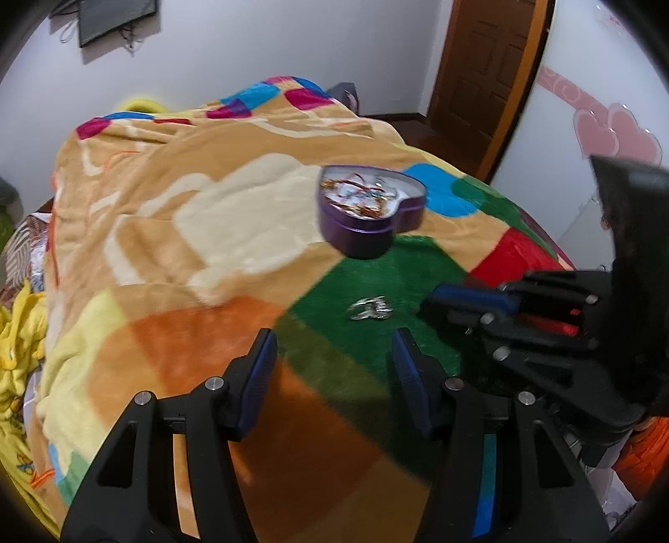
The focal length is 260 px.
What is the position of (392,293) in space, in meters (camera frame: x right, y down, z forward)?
(0.040, 0.017, 0.176)

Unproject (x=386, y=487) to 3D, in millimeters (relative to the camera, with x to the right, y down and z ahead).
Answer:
(24, 103, 87)

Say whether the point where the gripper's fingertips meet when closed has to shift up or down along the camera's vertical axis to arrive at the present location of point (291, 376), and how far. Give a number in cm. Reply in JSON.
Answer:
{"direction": "down", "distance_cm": 2.0}

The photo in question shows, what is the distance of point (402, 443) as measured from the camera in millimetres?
107

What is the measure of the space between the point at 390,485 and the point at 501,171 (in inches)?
51.18

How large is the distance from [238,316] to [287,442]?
0.293ft

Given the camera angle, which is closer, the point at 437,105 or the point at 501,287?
the point at 501,287

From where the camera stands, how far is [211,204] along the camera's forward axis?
9.00 inches

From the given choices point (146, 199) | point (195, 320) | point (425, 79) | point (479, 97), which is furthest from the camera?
point (425, 79)

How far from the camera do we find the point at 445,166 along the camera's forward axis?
32.1 centimetres

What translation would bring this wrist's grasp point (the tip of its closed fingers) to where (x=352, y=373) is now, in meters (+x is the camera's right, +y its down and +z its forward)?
(0.010, 0.024, 0.005)

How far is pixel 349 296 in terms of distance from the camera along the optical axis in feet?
0.569

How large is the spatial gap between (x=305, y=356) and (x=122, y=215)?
9.68 inches

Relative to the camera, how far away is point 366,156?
294 millimetres

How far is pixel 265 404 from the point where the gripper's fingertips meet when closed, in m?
0.050

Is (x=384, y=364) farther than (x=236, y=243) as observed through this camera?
No

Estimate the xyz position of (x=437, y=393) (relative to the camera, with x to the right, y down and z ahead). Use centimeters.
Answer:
(3.4, 4.1, 7.4)

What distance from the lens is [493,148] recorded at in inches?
36.15

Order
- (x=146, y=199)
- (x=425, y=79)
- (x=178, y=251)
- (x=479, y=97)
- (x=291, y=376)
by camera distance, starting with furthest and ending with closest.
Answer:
(x=425, y=79)
(x=479, y=97)
(x=146, y=199)
(x=178, y=251)
(x=291, y=376)

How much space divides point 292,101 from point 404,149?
1.392 feet

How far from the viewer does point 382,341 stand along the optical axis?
15.2cm

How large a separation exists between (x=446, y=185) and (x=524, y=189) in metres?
1.004

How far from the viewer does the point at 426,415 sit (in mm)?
67

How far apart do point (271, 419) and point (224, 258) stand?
0.433 feet

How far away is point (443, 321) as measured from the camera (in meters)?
0.146

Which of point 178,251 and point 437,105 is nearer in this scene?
point 178,251

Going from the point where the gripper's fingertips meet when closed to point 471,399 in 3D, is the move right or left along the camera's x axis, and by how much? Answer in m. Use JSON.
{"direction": "right", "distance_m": 0.043}
